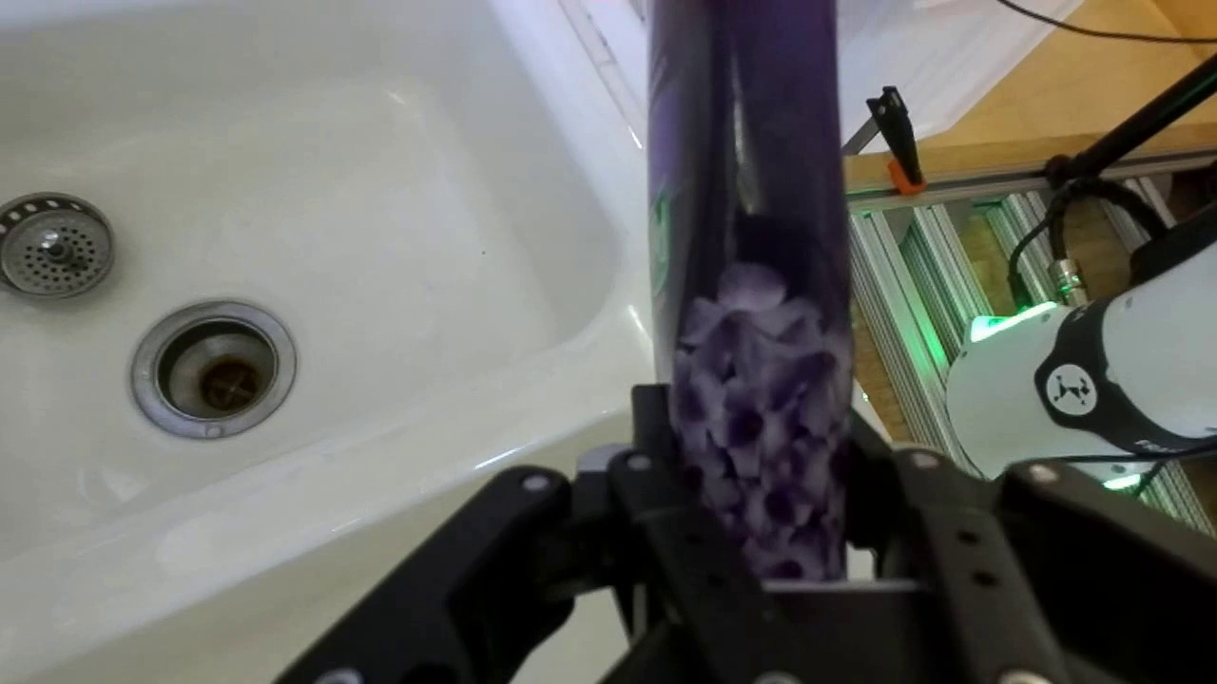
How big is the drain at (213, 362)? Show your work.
Actual span ≈ 10.8 cm
Edges: (213, 302), (213, 438)
Span in the image = 438 − 302 = 136 px
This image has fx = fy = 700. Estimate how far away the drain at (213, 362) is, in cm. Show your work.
Distance = focal length × actual span / span in the image = 700 × 10.8 / 136 = 55.6 cm
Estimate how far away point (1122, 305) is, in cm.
47.5
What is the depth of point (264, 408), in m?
0.545
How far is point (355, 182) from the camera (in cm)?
60.4
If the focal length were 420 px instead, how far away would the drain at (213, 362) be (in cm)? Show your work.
Distance = focal length × actual span / span in the image = 420 × 10.8 / 136 = 33.4 cm
